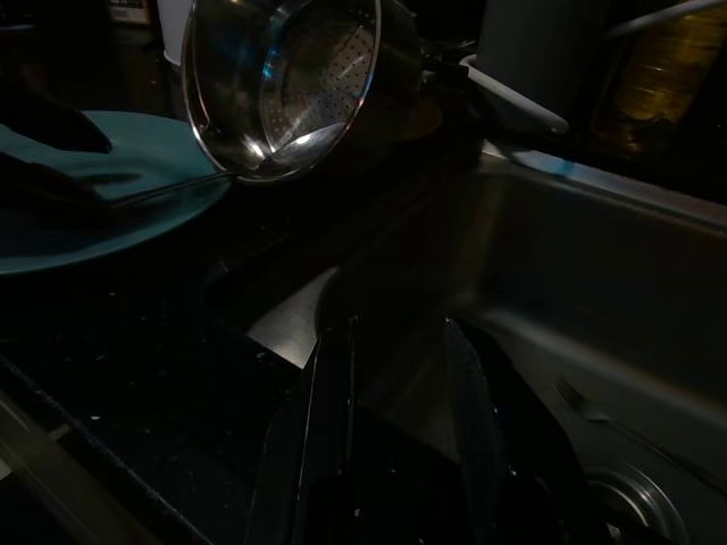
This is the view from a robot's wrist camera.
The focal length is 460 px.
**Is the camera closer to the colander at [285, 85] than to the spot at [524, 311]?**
yep

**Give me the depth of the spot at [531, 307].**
~526 millimeters

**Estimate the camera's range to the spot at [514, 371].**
~86 millimeters

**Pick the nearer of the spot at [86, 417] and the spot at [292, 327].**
the spot at [86, 417]

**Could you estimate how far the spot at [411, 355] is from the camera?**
~471 millimeters

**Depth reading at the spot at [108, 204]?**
~265 millimeters

